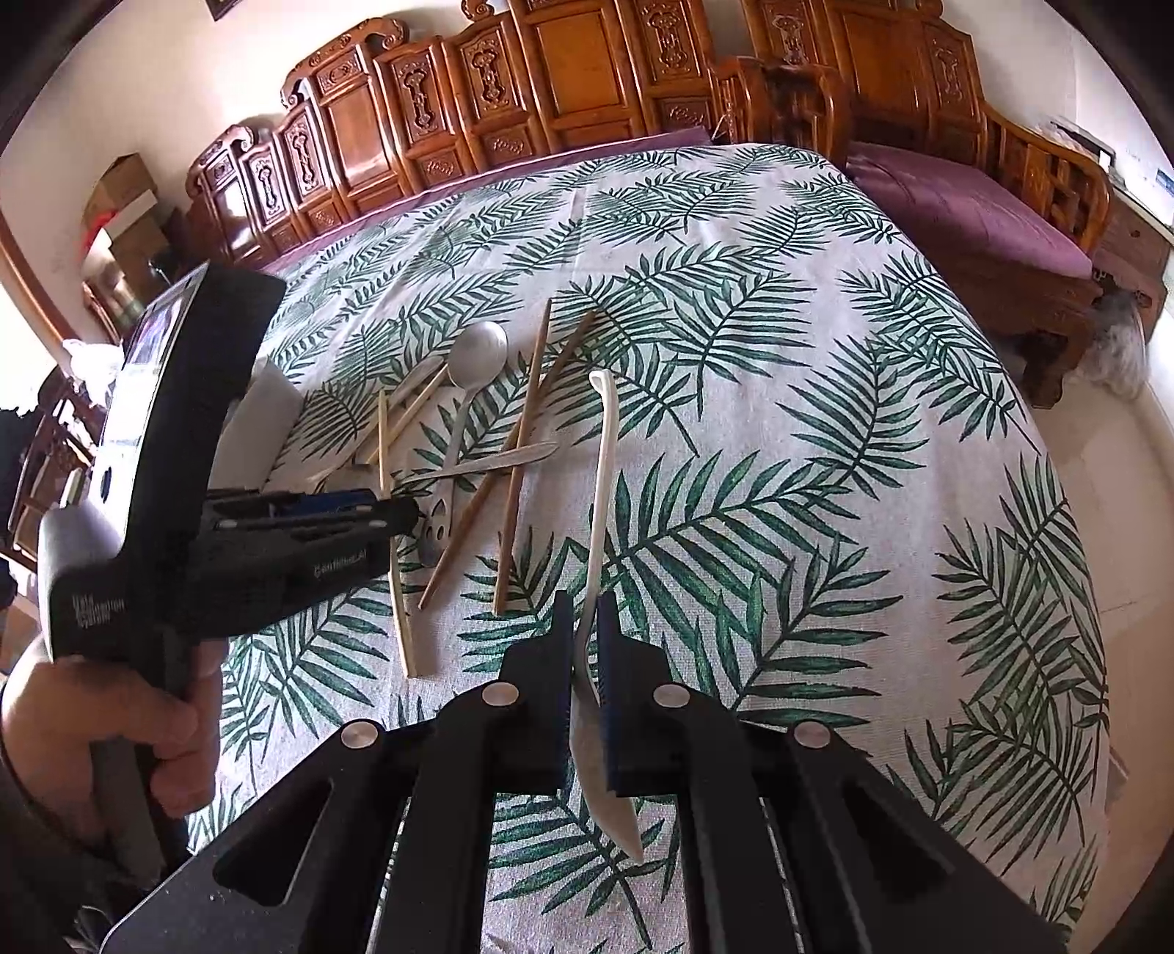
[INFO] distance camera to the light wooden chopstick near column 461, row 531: 21.1 cm
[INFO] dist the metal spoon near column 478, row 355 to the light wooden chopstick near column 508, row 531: 13.0 cm
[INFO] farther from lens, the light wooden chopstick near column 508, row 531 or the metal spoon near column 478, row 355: the metal spoon
